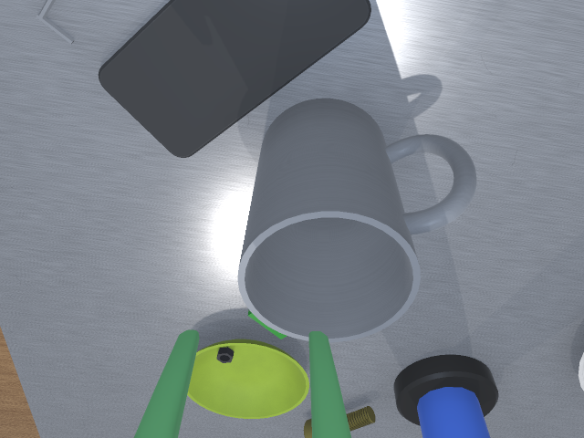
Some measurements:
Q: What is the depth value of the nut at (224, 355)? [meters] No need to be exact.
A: Estimated at 0.40 m.
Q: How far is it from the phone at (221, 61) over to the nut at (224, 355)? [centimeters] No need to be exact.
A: That's roughly 26 cm.
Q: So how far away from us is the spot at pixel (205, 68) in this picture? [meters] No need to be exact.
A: 0.25 m from the camera.
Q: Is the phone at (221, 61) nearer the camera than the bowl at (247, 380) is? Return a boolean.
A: True
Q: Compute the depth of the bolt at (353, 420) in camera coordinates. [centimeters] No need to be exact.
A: Its depth is about 43 cm.
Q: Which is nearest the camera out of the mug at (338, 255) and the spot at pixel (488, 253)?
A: I'd say the mug at (338, 255).
